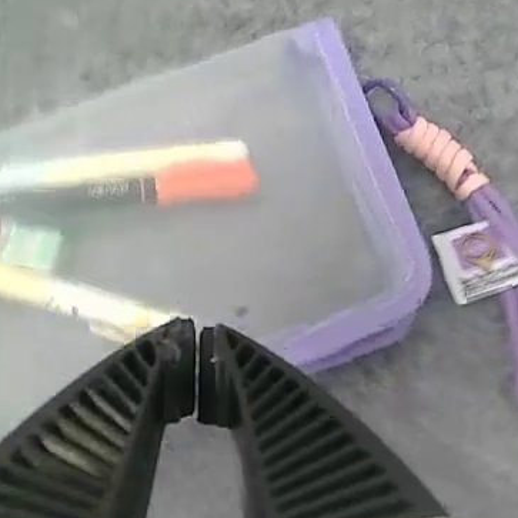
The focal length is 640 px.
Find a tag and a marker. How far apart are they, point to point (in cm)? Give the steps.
Tag: at (481, 267), depth ≈ 26.6 cm
Marker: at (201, 179), depth ≈ 27.9 cm
Gap in the image plane ≈ 12.3 cm
Depth gap = 27.9 − 26.6 = 1.3 cm
Total distance = √(gap in the image plane² + depth gap²) = √(12.3² + 1.3²) = 12.4 cm
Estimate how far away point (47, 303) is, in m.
0.253
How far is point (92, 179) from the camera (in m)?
0.276
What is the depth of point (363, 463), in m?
0.091
